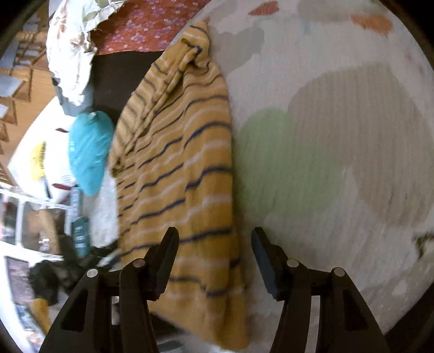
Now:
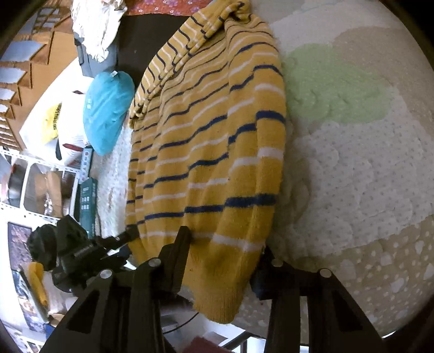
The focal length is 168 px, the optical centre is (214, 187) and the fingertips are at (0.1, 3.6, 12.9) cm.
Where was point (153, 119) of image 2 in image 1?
[131, 178]
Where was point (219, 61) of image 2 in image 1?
[179, 126]
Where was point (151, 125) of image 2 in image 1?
[130, 184]
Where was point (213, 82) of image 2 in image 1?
[176, 154]
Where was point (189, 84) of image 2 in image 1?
[156, 150]
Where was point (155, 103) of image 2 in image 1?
[131, 159]
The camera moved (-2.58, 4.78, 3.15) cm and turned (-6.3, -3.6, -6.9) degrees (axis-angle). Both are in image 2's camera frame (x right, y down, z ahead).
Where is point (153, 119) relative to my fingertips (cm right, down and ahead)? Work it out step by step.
In image 1: (131, 178)
Lens distortion: too large to triangulate
Depth ≈ 26.2 cm
Right of the camera ≈ -10.7 cm
Down from the camera ≈ -11.9 cm
Offset = (right, down, depth) - fingertips = (-10.7, -11.9, 26.2) - (0.1, 3.6, 12.9) = (-10.8, -15.5, 13.3) cm
If I closed now, would that point be between the fingertips? no
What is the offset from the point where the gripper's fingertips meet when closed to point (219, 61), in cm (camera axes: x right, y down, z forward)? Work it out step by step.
In image 1: (179, 126)
Lens distortion: too large to triangulate
Depth ≈ 15.7 cm
Right of the camera ≈ 0.5 cm
Down from the camera ≈ -14.9 cm
Offset = (right, down, depth) - fingertips = (0.5, -14.9, 15.7) - (0.1, 3.6, 12.9) = (0.4, -18.5, 2.8) cm
If I closed now, would that point be between the fingertips? no
